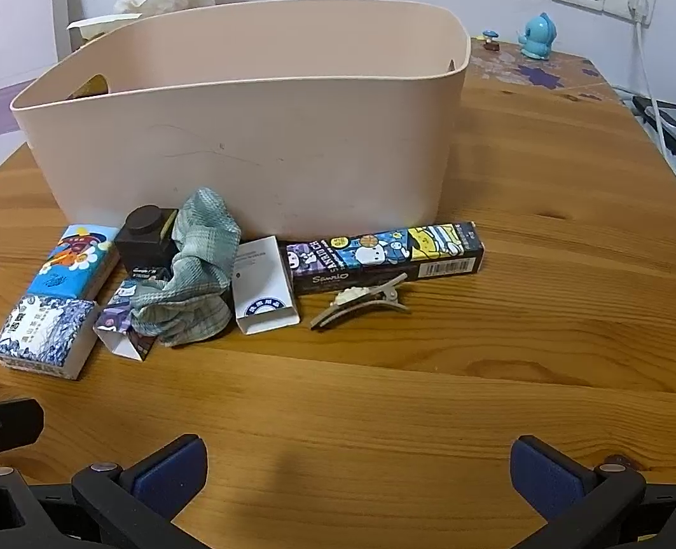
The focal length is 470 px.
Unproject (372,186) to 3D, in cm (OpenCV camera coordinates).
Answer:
(1.8, -4.7, 25.4)

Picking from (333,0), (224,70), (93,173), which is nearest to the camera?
(93,173)

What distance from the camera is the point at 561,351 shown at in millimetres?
238

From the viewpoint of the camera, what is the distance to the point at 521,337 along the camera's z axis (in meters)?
0.24

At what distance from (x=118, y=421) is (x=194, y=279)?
0.277ft

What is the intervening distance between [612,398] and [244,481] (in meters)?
0.19

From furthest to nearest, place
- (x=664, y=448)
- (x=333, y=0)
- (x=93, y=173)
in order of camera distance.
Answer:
(x=333, y=0), (x=93, y=173), (x=664, y=448)

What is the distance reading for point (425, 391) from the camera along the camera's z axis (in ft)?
0.74

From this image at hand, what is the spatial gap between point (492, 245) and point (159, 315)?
0.678 ft

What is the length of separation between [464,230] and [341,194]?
0.249 feet

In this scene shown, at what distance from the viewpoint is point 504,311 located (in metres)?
0.26

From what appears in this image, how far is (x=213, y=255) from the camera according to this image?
0.22 metres

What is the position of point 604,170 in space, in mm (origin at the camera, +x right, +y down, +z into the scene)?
(236, -100, 375)

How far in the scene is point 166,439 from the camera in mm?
209

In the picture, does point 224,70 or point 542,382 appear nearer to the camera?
point 542,382

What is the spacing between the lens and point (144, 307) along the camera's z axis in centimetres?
20.6

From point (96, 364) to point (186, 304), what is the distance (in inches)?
3.12

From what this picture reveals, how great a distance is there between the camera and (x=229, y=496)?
18.8cm

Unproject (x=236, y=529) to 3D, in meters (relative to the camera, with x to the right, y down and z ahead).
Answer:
(-0.044, 0.106, 0.177)

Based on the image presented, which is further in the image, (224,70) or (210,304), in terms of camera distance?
(224,70)

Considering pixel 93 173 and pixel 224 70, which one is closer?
pixel 93 173

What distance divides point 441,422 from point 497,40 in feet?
2.14

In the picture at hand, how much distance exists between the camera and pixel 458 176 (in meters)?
0.36
